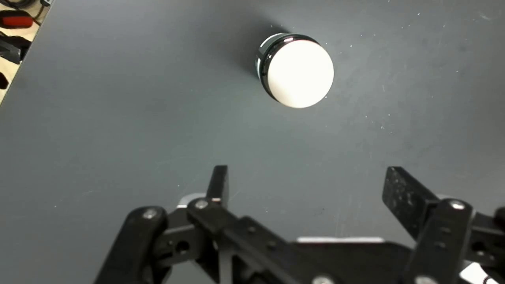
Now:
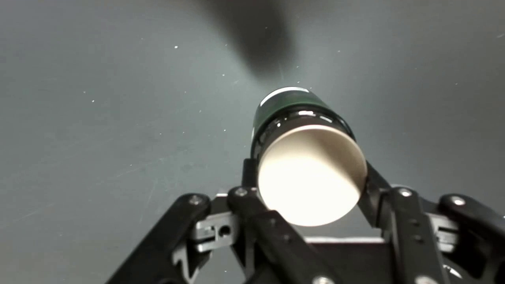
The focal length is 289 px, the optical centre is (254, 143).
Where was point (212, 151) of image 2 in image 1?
[409, 45]
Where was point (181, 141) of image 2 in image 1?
[374, 45]
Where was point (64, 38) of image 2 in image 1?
out of view
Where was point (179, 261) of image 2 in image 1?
on the gripper
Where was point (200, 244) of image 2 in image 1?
on the gripper
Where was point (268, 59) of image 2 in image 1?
out of view
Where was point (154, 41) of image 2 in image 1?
out of view
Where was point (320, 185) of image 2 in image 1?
out of view
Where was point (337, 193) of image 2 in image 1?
out of view
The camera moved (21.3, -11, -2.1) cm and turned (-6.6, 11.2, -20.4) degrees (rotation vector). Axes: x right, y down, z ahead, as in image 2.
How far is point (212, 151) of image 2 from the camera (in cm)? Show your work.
In image 1: (409, 45)
Lens distortion: small
With the camera's turn undone = (409, 45) rotated by (6.6, -11.2, 20.4) degrees = (375, 66)
Parallax in x = 375 - 212 = 163 px
Pixels from centre = 375 - 254 = 121 px
Depth = (focal length * move right - pixels from centre * move ahead) / parallax = (289 * 21.3 - 121 * (-2.1)) / 163 = (6155.7 - (-254.1)) / 163 = 6409.8 / 163 = 39.3 cm
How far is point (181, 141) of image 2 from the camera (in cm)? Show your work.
In image 1: (374, 45)
Lens distortion: small
With the camera's turn undone = (374, 45) rotated by (6.6, -11.2, 20.4) degrees = (347, 53)
Parallax in x = 347 - 181 = 166 px
Pixels from centre = 347 - 254 = 93 px
Depth = (focal length * move right - pixels from centre * move ahead) / parallax = (289 * 21.3 - 93 * (-2.1)) / 166 = (6155.7 - (-195.3)) / 166 = 6351 / 166 = 38.3 cm
